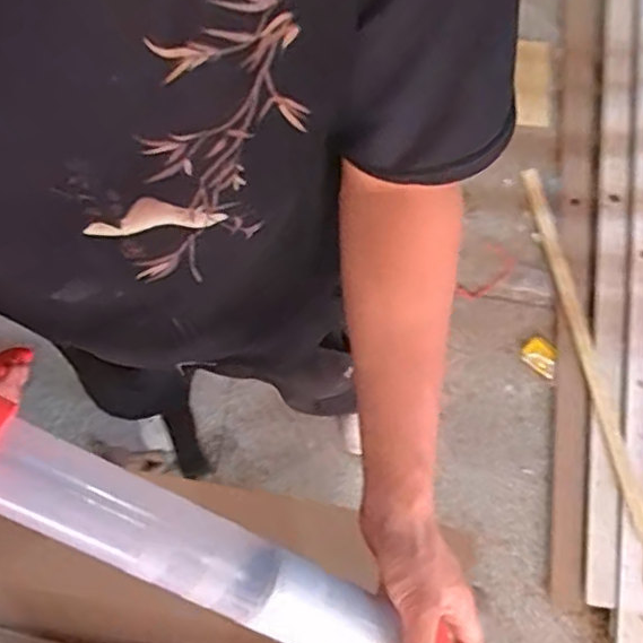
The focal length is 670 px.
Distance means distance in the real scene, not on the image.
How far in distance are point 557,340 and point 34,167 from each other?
55.77 inches

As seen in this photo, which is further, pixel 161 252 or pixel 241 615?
pixel 241 615

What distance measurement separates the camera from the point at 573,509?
143.5 cm

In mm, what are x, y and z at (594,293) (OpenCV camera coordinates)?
(629, -65, 1527)

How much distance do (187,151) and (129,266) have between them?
0.118 meters

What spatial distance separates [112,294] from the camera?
40.7 cm

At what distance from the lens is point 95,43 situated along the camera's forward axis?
232mm

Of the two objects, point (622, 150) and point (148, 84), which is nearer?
point (148, 84)

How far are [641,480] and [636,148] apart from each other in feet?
2.567

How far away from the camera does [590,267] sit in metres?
1.557

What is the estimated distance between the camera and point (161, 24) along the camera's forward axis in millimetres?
225

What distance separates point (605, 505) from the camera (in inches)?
55.64

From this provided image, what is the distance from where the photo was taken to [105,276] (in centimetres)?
38.3

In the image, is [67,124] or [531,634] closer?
[67,124]

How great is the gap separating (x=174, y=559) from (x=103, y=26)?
320 mm

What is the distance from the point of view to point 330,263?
544mm

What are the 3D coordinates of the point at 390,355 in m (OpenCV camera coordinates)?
(0.049, 0.024, 0.471)

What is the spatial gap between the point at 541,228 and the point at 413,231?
1253 mm

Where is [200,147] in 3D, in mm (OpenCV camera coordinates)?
(-50, -73, 279)

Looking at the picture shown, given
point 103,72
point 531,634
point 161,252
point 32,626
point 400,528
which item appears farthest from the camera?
point 531,634

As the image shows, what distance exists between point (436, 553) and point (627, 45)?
1657mm

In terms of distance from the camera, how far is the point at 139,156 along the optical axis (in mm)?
276

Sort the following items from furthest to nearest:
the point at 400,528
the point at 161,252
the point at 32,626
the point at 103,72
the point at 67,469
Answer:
1. the point at 32,626
2. the point at 400,528
3. the point at 67,469
4. the point at 161,252
5. the point at 103,72
